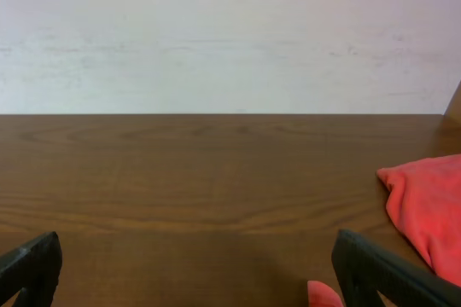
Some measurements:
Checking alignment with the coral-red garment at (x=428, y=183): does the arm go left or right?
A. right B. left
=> A
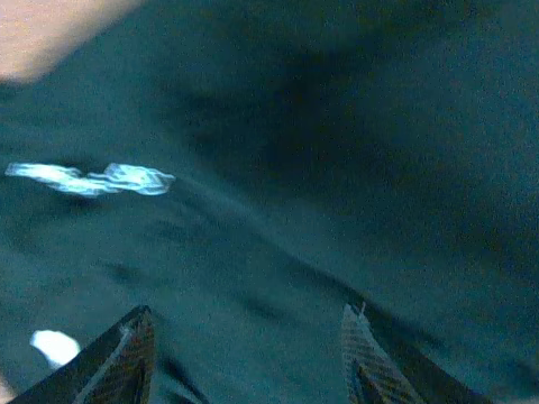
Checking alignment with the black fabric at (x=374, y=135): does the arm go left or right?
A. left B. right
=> B
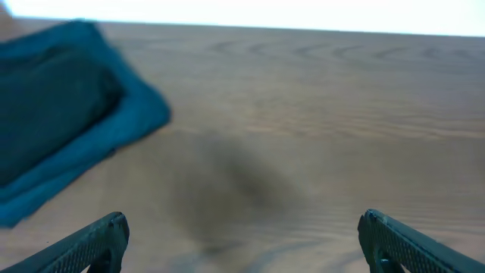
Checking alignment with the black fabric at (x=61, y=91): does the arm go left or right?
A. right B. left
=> B
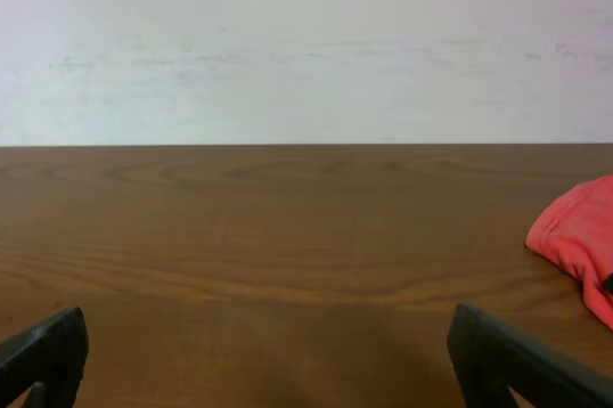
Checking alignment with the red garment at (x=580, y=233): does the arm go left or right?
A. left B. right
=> B
